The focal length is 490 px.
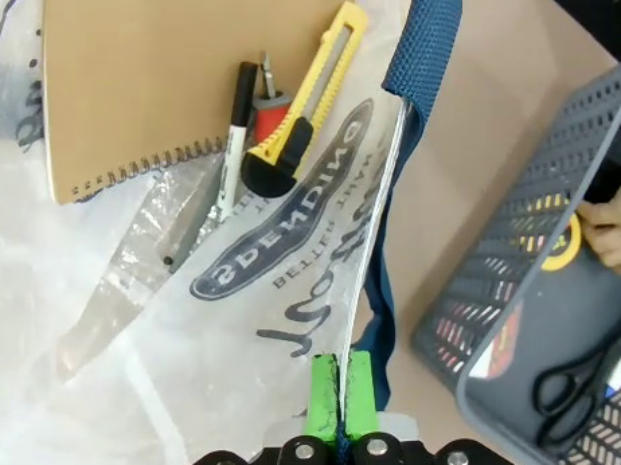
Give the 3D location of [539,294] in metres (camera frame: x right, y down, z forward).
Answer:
(0.199, 0.052, 0.390)

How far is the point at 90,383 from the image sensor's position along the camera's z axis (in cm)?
33.8

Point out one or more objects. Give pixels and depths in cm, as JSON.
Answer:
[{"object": "navy handle", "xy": [424, 26], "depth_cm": 11.5}]

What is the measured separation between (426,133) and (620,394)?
294mm

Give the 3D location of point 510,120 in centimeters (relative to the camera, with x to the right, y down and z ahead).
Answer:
(17.0, -9.7, 38.7)

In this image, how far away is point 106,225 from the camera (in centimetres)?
34.3

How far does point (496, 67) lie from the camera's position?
385mm

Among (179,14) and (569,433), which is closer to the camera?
(179,14)

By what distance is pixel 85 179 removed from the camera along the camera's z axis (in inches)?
9.97

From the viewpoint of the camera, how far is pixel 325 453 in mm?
97

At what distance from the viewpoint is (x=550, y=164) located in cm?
33.5

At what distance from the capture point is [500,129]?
385 millimetres

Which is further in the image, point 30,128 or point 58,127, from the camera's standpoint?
point 30,128

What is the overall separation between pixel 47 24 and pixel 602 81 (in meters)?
0.37

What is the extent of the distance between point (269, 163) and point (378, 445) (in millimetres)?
211

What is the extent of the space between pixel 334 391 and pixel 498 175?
0.32m

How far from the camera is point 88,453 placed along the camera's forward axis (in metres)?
0.33

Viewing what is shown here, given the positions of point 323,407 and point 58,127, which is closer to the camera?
point 323,407
